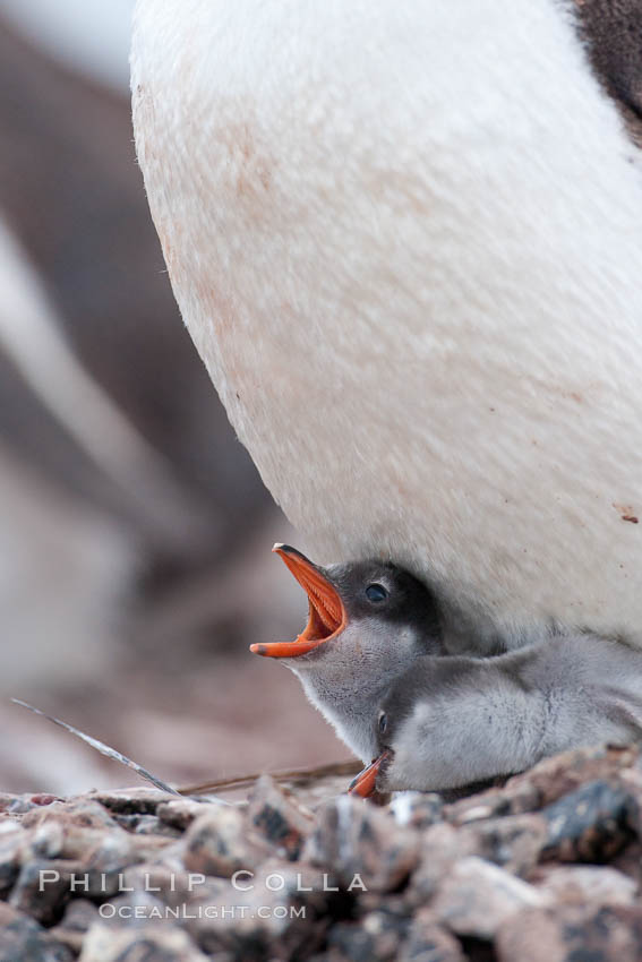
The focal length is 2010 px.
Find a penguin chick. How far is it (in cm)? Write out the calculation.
Location: (357, 640)
Opposite edges: (343, 739), (366, 563)
Size in pixels = sqrt((366 - 343)**2 + (739 - 563)**2) = 177 px
Actual size ~ 5.8 cm
Distance = focal length * actual size / size in pixels = 2010 * 5.8 / 177 = 65.9 cm
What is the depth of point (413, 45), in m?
0.572
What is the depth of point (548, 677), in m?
0.610
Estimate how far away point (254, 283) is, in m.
0.610
